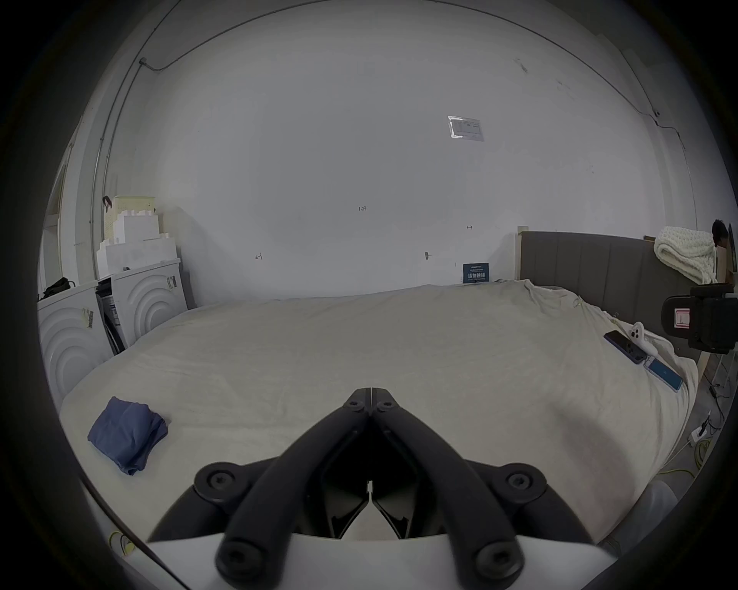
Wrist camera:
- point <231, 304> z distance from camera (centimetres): 109
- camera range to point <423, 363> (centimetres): 47
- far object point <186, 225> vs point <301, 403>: point <186, 225>
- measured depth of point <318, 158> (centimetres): 104
